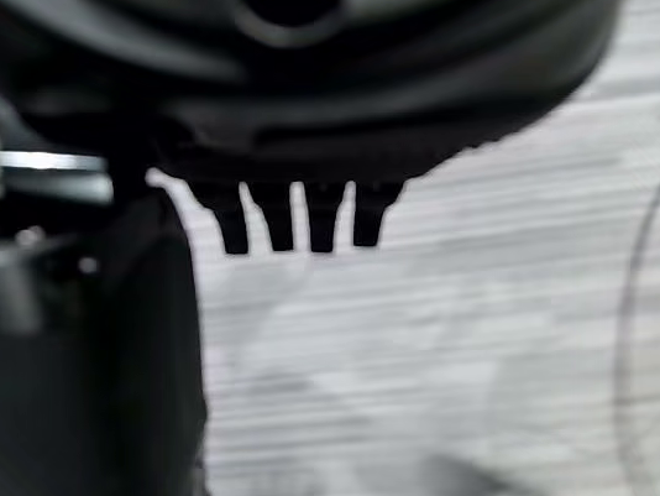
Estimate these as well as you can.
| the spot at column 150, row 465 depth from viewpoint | 6.6 cm. |
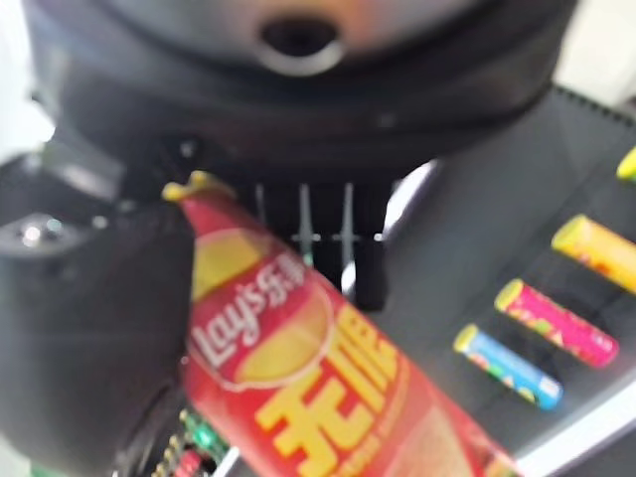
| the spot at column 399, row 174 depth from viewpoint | 7.2 cm. |
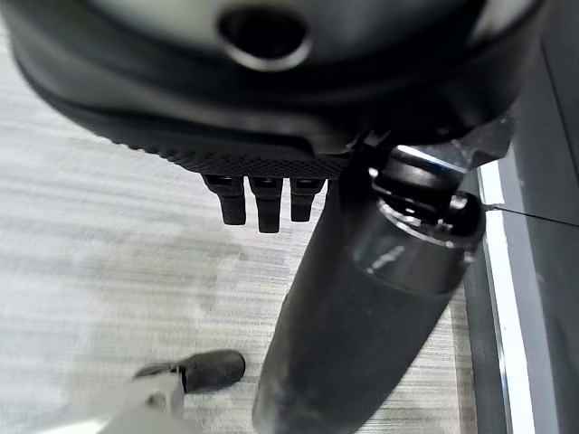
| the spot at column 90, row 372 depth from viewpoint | 47.3 cm. |
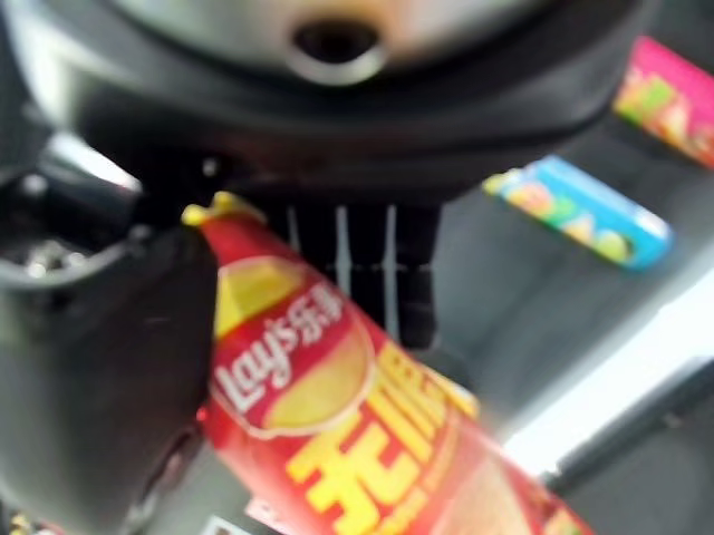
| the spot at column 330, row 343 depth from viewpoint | 8.3 cm. |
